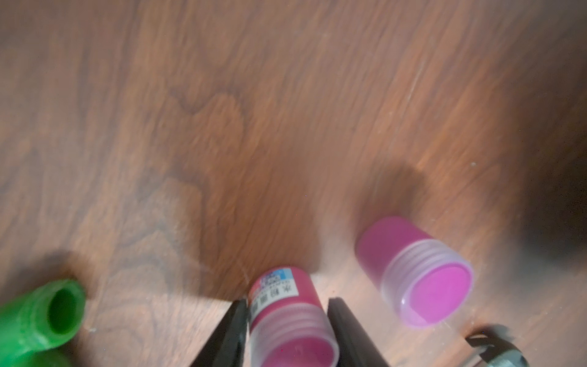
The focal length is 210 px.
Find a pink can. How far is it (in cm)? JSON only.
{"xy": [292, 334], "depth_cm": 6.7}
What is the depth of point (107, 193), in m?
0.071
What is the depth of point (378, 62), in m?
0.075
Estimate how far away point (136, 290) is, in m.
0.085
